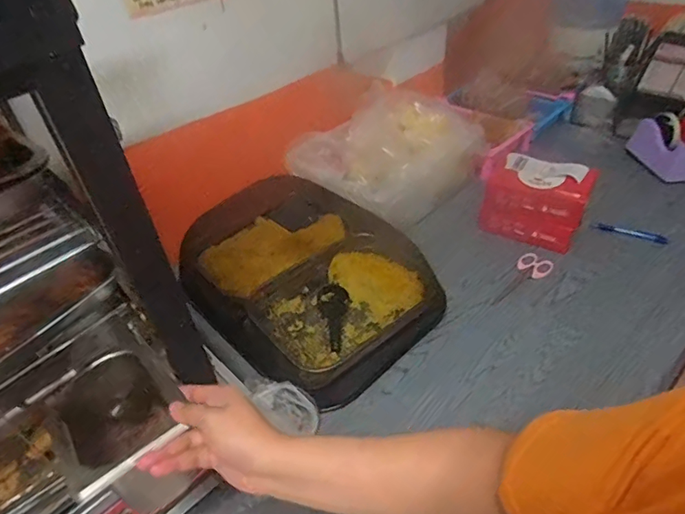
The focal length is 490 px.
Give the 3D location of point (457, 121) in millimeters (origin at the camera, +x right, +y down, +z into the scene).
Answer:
(267, -313, 1137)

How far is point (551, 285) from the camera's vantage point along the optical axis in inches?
34.51

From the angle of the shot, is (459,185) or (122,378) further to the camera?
(459,185)

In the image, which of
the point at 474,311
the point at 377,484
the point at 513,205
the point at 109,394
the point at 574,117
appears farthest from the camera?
the point at 574,117

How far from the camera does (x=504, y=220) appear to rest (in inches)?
37.72

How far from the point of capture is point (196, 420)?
16.48 inches

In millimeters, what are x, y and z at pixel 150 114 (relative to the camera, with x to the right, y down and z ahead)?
(-418, -310, 1066)

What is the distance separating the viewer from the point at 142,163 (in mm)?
1064

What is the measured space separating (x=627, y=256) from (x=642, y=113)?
409 millimetres

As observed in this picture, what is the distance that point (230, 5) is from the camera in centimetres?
108.2

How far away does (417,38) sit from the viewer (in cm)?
125.8

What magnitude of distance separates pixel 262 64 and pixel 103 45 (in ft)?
1.182

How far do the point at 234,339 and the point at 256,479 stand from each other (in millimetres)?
501

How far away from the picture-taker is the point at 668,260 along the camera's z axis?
3.415 feet

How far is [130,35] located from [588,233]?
102.0 cm

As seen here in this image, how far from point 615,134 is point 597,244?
0.315 metres

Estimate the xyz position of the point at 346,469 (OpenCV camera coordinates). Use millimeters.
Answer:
(4, 169, 390)

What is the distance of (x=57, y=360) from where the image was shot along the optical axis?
506mm

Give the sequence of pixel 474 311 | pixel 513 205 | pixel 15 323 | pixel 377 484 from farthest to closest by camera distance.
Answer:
pixel 513 205, pixel 474 311, pixel 15 323, pixel 377 484

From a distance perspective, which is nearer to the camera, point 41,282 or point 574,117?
point 41,282

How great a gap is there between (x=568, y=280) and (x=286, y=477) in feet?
2.245

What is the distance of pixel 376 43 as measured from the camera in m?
1.144

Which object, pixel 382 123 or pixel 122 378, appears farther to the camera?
pixel 382 123
